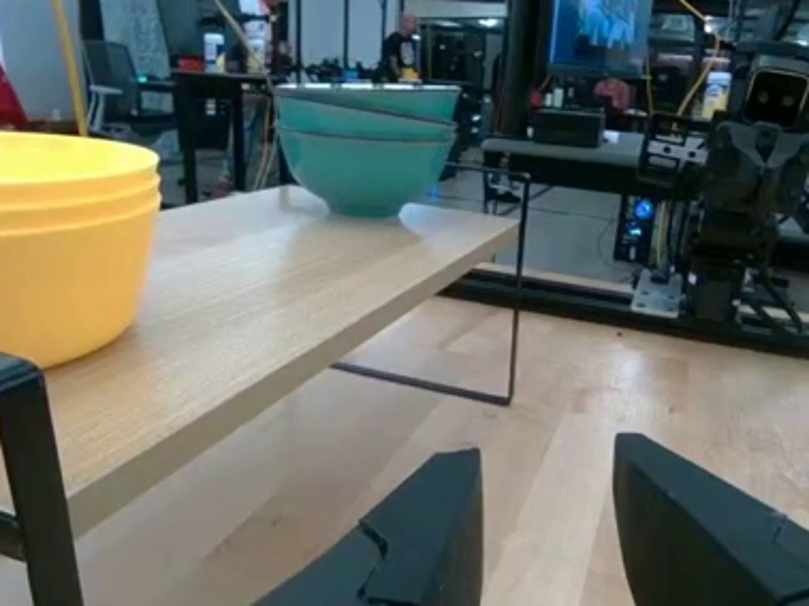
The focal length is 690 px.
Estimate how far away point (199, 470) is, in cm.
45.2
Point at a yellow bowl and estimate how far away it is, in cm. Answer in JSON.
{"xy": [28, 291], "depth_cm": 20.2}
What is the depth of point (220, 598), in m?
0.345
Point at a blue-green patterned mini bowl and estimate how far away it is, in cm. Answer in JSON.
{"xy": [366, 173], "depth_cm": 43.7}
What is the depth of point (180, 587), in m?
0.350
